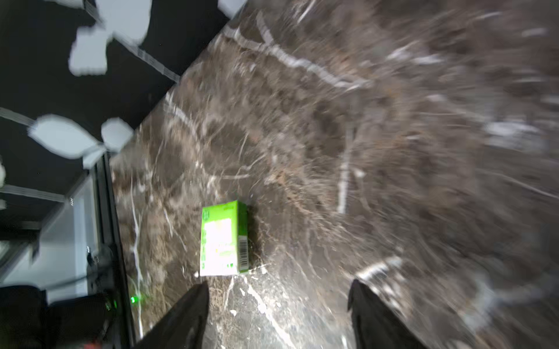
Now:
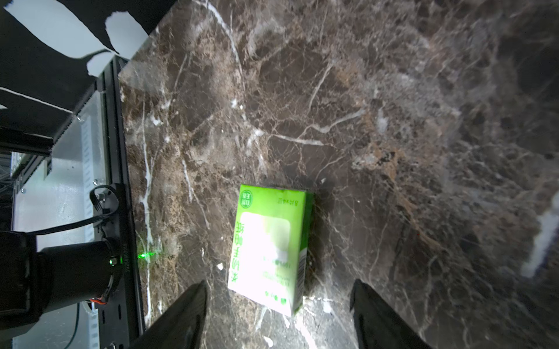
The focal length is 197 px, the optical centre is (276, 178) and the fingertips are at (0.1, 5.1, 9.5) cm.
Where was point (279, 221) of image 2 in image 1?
[224, 220]
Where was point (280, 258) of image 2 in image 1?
[227, 242]
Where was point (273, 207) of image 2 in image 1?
[221, 214]
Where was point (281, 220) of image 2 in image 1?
[226, 219]
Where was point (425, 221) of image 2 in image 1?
[300, 201]
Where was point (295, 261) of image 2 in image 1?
[236, 240]
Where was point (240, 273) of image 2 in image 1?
[206, 262]
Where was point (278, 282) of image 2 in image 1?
[227, 255]
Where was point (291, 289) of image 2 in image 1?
[235, 258]
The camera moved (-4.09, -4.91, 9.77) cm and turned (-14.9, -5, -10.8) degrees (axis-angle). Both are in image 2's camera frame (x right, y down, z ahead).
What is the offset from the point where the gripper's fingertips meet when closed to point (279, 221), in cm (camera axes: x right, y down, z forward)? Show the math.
Same point in image 1: (224, 220)
Lens distortion: small
With the camera's turn undone = (224, 220) rotated by (14.9, 5, 10.8) degrees = (241, 160)
Disparity in y = 160 - 221 = -61 px
Pixels from centre = 160 - 178 = -18 px
Depth = (focal length * move down - pixels from centre * move ahead) / disparity = (197 * (-4.91) - (-18) * 9.77) / (-61) = (-967.27 - (-175.86)) / (-61) = -791.41 / (-61) = 13.0 cm
Right of the camera: about 0.2 cm
Down from the camera: about 2.6 cm
Offset = (right, down, depth) - fingertips = (0.2, 2.6, 13.0) - (0.1, 5.1, 9.5) = (0.1, -2.5, 3.5) cm
Between the fingers? no
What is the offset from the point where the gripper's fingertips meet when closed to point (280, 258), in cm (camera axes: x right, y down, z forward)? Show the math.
Same point in image 1: (227, 242)
Lens distortion: small
With the camera's turn undone = (227, 242) rotated by (14.9, 5, 10.8) degrees = (241, 180)
Disparity in y = 180 - 258 = -78 px
Pixels from centre = 180 - 178 = 2 px
Depth = (focal length * move down - pixels from centre * move ahead) / disparity = (197 * (-4.91) - 2 * 9.77) / (-78) = (-967.27 - 19.54) / (-78) = -986.81 / (-78) = 12.7 cm
Right of the camera: about 0.2 cm
Down from the camera: about 4.8 cm
Offset = (right, down, depth) - fingertips = (0.2, 4.8, 12.7) - (0.1, 5.1, 9.5) = (0.1, -0.3, 3.2) cm
Between the fingers? no
